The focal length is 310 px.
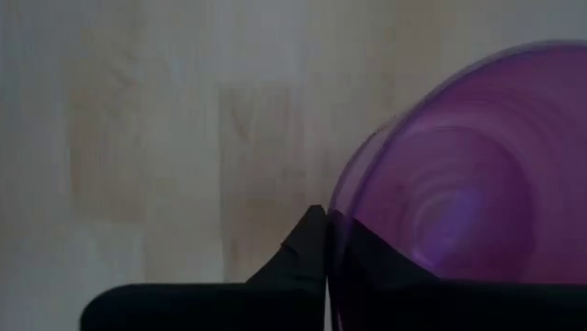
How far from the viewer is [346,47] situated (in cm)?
15.6

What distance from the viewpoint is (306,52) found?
15.8 cm

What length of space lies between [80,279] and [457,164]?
0.657 feet

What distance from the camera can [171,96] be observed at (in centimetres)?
16.5

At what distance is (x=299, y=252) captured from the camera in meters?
0.070

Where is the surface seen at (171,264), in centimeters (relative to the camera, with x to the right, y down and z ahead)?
(-6.5, 5.2, 16.0)

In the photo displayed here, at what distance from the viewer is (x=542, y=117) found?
0.394ft

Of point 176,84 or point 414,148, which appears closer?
point 414,148

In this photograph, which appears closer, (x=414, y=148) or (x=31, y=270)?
(x=414, y=148)

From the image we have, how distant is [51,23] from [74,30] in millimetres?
16

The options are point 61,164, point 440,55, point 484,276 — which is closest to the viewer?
point 484,276

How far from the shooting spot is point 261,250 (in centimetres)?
15.5

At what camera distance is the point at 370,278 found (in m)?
0.058

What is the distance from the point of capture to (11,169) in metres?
0.174

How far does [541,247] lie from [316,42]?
13.7 centimetres

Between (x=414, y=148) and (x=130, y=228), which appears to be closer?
(x=414, y=148)

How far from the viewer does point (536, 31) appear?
0.479 ft

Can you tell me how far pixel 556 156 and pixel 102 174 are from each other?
0.216m

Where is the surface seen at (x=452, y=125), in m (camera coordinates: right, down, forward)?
(0.066, -0.017, 0.127)

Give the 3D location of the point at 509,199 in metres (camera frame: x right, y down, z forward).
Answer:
(0.090, 0.014, 0.126)

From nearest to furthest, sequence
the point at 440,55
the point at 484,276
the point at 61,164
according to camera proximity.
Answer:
the point at 484,276, the point at 440,55, the point at 61,164

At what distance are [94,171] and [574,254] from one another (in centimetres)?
23.2

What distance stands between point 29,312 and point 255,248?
13.4cm
